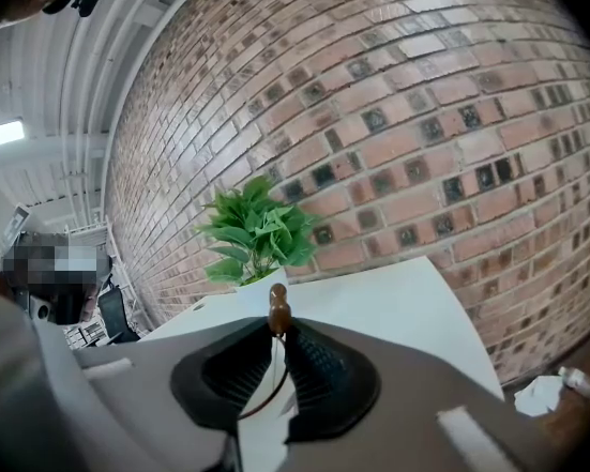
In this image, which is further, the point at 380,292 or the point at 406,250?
the point at 406,250

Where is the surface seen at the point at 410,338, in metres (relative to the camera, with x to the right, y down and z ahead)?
(0.140, 0.120, 0.153)

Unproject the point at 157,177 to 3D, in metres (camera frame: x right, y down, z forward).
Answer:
(-0.649, -0.289, 0.594)

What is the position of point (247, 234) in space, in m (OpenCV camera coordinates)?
(-0.079, -0.002, 0.262)

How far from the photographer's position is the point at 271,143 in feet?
1.176

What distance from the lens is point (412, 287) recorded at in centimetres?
23.1

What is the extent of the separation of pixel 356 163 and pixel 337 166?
0.037 m

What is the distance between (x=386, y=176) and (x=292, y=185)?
200 mm

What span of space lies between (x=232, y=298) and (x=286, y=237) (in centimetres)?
40.8

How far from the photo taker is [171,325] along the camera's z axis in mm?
431

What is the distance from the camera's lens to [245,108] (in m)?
0.354

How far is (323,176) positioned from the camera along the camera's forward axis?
336 mm

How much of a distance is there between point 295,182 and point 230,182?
0.661ft

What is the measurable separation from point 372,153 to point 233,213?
29.1 cm

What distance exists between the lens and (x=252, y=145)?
1.240 feet

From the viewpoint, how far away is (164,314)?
1.118 m

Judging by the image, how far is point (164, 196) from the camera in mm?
604

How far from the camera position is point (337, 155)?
1.028ft

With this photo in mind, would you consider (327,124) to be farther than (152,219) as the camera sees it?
No

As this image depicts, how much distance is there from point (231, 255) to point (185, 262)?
0.569 m

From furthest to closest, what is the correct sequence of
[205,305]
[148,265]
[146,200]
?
[148,265] → [146,200] → [205,305]

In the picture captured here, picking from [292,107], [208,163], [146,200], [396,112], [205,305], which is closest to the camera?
[396,112]

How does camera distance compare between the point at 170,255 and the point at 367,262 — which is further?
the point at 170,255
